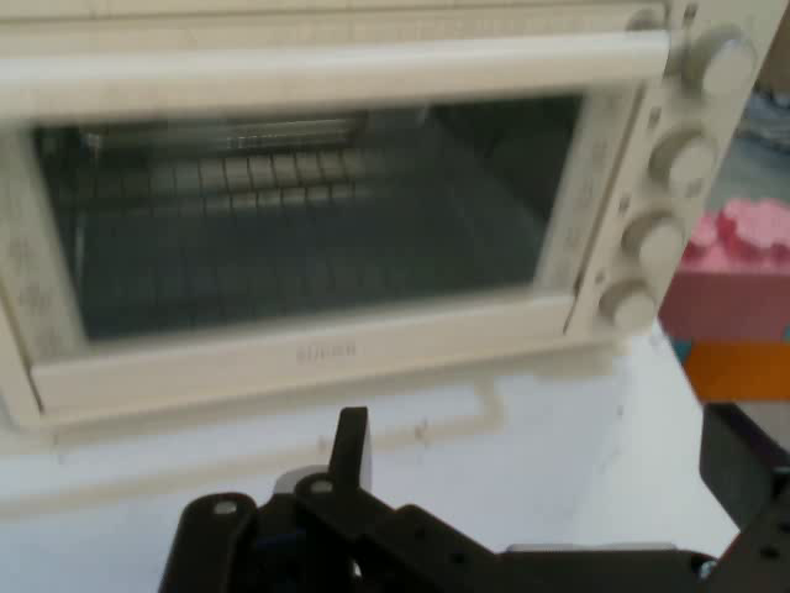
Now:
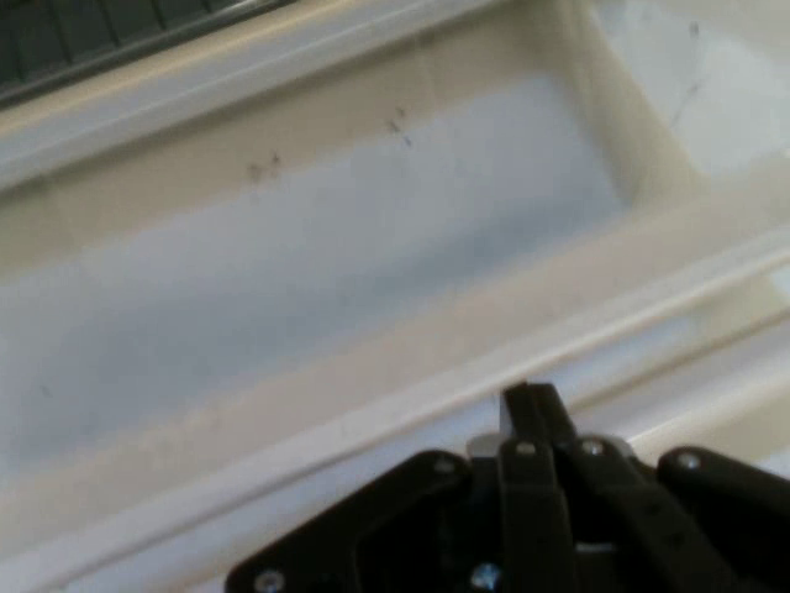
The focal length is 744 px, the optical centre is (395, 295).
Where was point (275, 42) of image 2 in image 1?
[364, 364]
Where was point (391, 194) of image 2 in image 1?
[412, 475]
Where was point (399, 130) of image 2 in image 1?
[424, 433]
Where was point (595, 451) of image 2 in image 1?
on the gripper
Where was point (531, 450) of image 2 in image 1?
on the gripper
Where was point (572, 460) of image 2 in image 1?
on the gripper
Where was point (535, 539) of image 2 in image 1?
on the gripper
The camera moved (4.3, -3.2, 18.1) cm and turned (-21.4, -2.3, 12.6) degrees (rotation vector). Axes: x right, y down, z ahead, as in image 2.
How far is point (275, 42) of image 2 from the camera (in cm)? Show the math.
In image 1: (364, 364)
Lens distortion: small
Without the rotation = (364, 364) rotated by (21.4, 2.3, -12.6) degrees = (378, 85)
Shift in x = 378 - 275 = 103 px
Pixels from centre = 378 - 395 = -17 px
Depth = (focal length × move right - pixels from centre × move ahead) / shift = (744 × 4.3 - (-17) × 18.1) / 103 = (3199.2 - (-307.7)) / 103 = 3506.9 / 103 = 34.0 cm
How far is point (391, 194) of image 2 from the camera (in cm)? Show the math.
In image 1: (412, 475)
Lens distortion: small
Without the rotation = (412, 475) rotated by (21.4, 2.3, -12.6) degrees = (449, 184)
Shift in x = 449 - 391 = 58 px
Pixels from centre = 449 - 395 = 54 px
Depth = (focal length × move right - pixels from centre × move ahead) / shift = (744 × 4.3 - 54 × 18.1) / 58 = (3199.2 - 977.4) / 58 = 2221.8 / 58 = 38.3 cm
